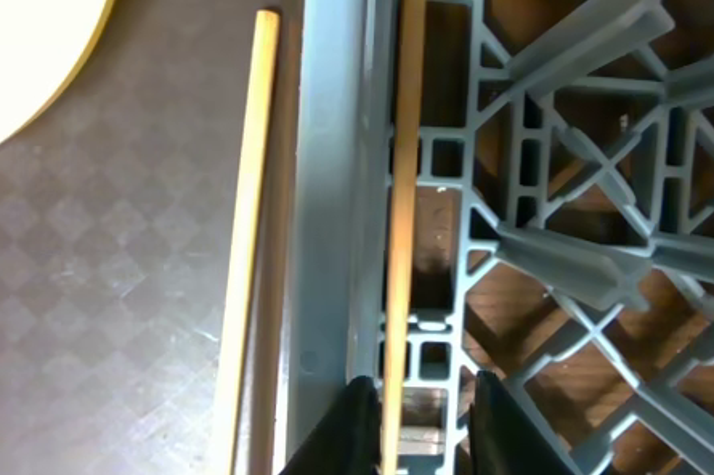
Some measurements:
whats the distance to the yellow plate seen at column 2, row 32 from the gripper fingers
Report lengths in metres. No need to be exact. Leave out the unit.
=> 0.18
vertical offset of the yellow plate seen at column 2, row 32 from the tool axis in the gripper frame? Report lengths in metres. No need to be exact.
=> up by 0.06
